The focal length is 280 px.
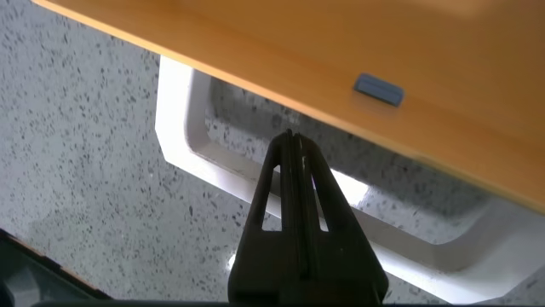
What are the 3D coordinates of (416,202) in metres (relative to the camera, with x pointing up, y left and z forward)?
(-0.022, -0.071, 0.133)

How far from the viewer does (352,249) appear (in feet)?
0.245

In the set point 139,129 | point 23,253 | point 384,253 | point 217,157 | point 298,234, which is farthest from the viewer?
point 23,253

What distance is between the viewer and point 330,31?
0.117m

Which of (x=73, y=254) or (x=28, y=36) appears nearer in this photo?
(x=28, y=36)

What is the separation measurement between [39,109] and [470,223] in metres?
0.279

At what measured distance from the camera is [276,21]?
0.403 ft

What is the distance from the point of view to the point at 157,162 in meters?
0.180

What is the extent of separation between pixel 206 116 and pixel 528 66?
0.143 metres

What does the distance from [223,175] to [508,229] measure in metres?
0.125

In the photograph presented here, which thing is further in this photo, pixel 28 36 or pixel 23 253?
pixel 23 253

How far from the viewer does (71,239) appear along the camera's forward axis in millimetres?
254

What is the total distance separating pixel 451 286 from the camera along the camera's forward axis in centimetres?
12.3

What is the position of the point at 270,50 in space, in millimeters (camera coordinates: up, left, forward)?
(45, 0, 118)

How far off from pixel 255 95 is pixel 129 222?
0.496 feet

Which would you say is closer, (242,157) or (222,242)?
(242,157)

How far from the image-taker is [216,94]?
0.147 meters

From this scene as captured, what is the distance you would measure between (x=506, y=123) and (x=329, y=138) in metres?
0.071

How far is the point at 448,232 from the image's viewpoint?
13.4cm

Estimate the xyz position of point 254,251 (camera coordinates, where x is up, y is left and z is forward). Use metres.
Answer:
(-0.026, 0.004, 0.075)

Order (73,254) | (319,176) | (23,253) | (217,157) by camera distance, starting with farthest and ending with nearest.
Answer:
(23,253) > (73,254) > (217,157) > (319,176)

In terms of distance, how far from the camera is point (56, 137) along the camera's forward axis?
20.5 centimetres
